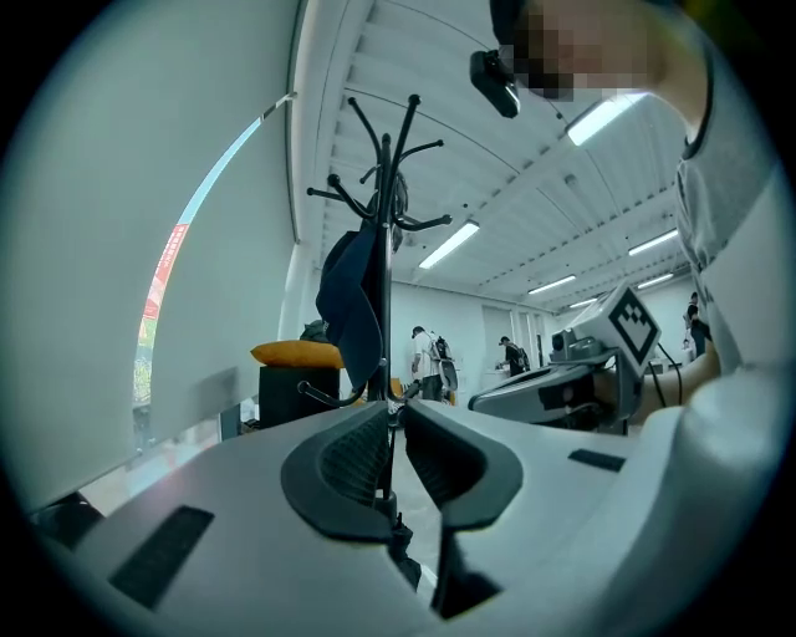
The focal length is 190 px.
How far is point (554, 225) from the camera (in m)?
2.147
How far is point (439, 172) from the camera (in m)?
1.639
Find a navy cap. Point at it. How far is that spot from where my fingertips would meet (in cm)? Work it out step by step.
Where the fingertips would meet: pixel (407, 399), depth: about 11.0 cm
Navy cap: pixel (343, 306), depth: about 26.0 cm
Ahead = object depth - fingertip depth = 26.0 - 11.0 = 15.0 cm
Right of the fingertips: about -8.0 cm
Down from the fingertips: about -6.3 cm
Distance = sqrt(ahead^2 + right^2 + down^2) = sqrt(15.0^2 + (-8.0)^2 + (-6.3)^2) = 18.1 cm
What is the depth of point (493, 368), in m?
4.138
